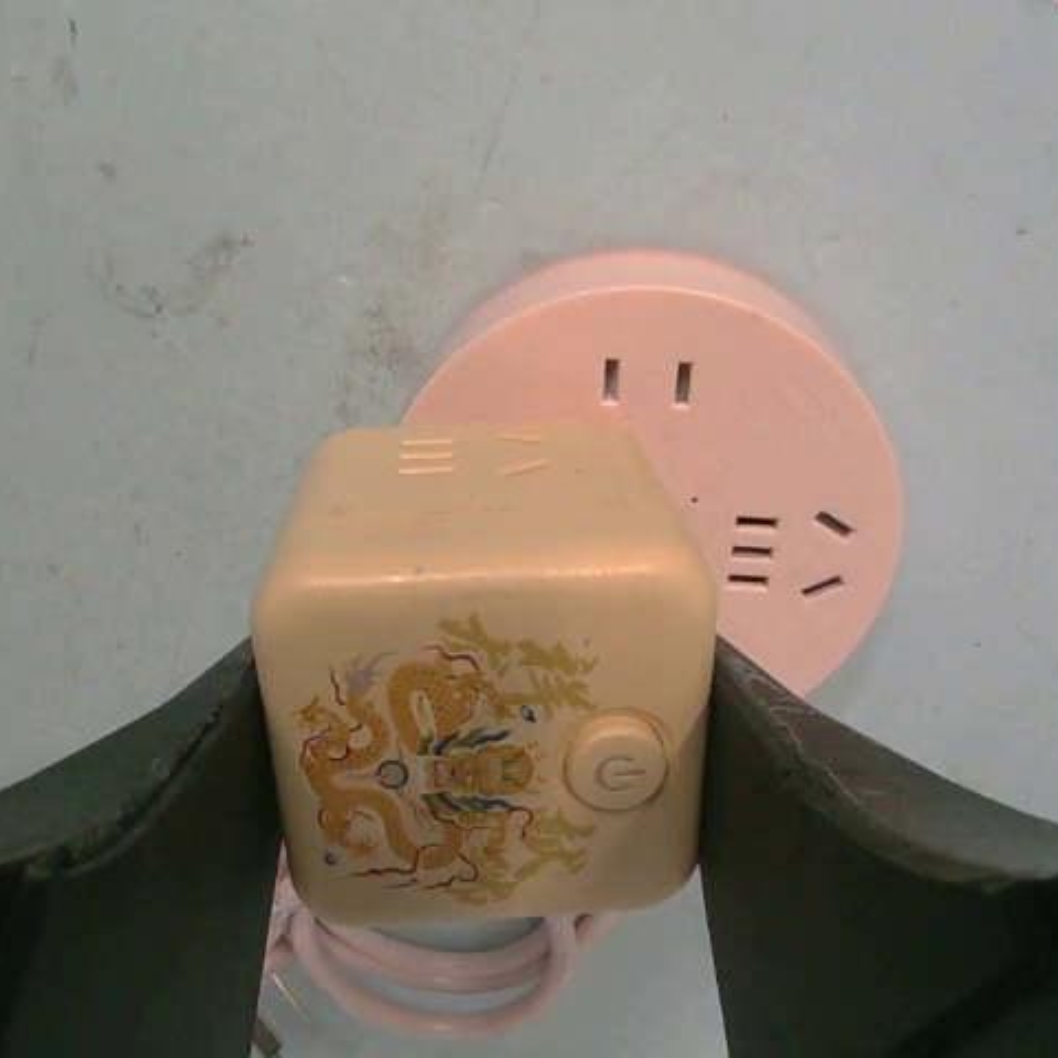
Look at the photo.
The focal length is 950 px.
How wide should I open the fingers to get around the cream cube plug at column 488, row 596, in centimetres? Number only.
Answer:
5.3
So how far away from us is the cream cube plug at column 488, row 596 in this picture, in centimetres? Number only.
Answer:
10.8
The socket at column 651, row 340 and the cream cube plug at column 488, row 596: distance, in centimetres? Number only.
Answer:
7.8
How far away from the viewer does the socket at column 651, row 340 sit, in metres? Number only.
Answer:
0.169
